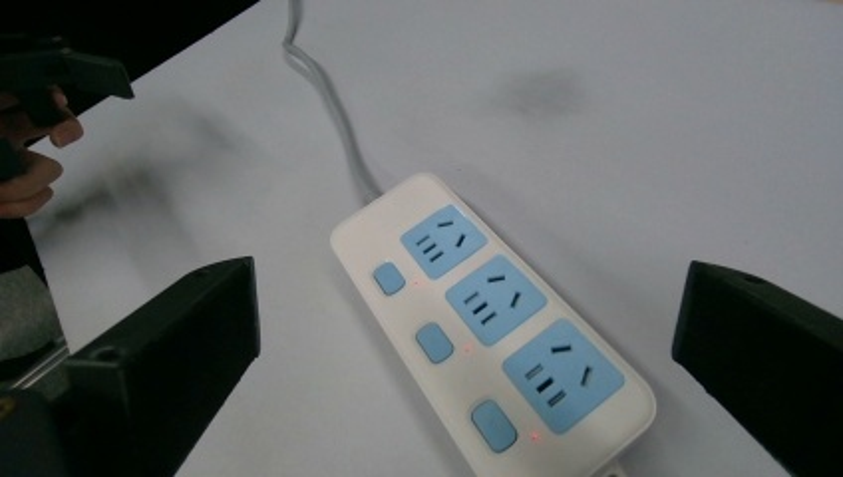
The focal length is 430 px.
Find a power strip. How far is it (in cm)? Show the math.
Pixel: (492, 320)
Opposite edges: (428, 396), (543, 281)
Span in pixels = sqrt((543 - 428)^2 + (396 - 281)^2) = 163 px
Physical span ≈ 7.0 cm
Distance from the camera = focal length * physical span / span in pixels = 430 * 7.0 / 163 = 18.5 cm
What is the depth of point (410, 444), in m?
0.195
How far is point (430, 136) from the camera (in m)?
0.307
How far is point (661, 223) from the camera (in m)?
0.222
